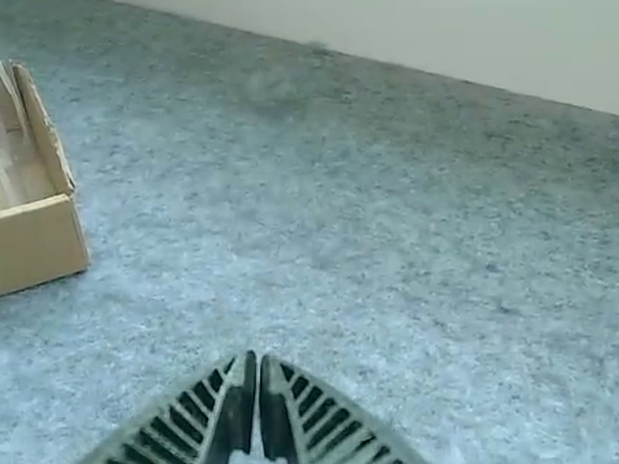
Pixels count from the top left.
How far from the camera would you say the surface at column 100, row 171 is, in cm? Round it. I'd say 34 centimeters.
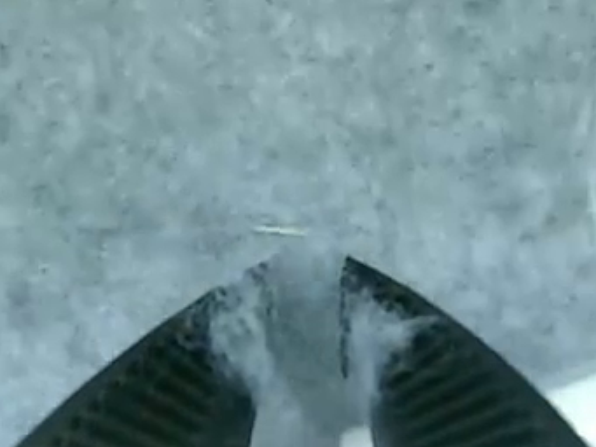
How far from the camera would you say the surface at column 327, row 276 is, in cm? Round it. I'd say 12 centimeters.
